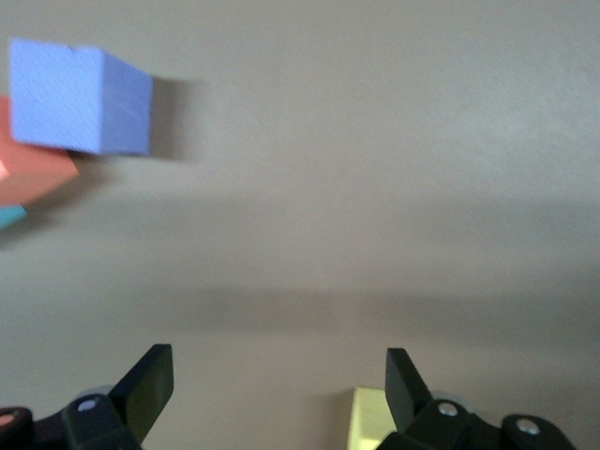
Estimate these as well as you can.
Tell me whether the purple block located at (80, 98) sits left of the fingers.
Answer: Yes.
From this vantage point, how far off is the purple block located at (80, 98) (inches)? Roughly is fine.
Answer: 8 inches.
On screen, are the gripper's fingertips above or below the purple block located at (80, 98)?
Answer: Below.
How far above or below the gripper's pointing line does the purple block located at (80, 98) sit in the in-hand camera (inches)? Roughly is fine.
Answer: 5 inches up.
